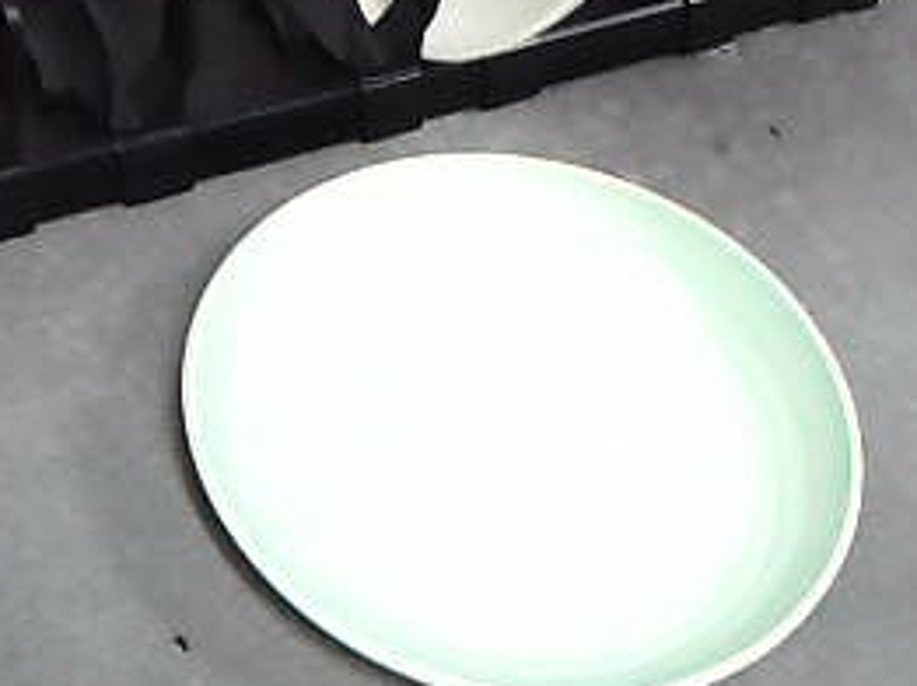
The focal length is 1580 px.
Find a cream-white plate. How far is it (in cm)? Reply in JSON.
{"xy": [530, 439], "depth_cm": 47.9}
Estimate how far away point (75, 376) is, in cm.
46.6
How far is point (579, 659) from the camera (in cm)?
43.9
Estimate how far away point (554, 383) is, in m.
0.49
